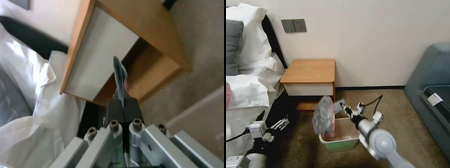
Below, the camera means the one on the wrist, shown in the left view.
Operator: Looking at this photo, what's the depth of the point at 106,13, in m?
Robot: around 0.294 m
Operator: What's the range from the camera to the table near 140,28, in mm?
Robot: around 339 mm
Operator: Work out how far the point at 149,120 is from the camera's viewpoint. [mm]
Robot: around 596 mm
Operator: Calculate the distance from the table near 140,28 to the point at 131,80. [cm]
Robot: around 36.7 cm
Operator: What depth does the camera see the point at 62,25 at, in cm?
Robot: around 68.9 cm
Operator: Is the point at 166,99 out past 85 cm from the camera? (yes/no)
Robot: no
